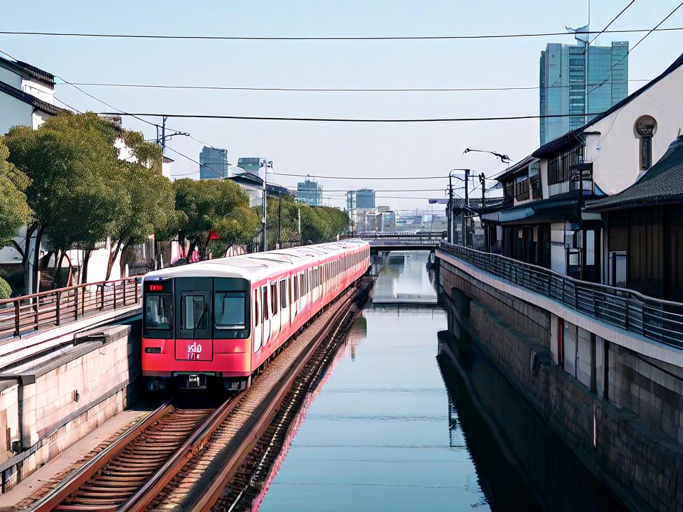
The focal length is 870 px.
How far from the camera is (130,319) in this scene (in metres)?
19.0

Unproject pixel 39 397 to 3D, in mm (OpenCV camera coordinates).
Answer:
(-4384, 2050, 12466)

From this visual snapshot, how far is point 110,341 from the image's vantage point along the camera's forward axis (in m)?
15.7

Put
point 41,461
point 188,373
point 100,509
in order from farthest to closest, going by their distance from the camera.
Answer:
point 188,373 → point 41,461 → point 100,509

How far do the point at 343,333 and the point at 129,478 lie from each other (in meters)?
24.0

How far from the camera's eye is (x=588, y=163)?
76.3 feet

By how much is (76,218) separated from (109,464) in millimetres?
12729

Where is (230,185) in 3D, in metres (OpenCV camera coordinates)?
(-5.60, -3.58, 43.66)

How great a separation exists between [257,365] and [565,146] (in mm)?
15246

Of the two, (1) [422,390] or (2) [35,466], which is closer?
(2) [35,466]

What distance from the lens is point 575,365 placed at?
60.7 ft

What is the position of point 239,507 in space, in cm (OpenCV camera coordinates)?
(-141, 347, 1191)

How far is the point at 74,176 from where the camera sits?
23778 millimetres

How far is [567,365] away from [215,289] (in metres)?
8.02

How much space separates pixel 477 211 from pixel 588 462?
40.7 m

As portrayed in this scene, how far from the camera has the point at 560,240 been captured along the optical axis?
95.4 feet

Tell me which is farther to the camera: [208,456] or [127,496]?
[208,456]

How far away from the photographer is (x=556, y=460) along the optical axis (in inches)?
645

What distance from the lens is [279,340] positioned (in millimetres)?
21937

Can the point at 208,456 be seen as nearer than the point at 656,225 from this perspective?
Yes

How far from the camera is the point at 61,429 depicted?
13326 millimetres

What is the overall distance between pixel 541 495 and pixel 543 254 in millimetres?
19013

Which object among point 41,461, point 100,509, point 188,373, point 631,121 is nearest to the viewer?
point 100,509
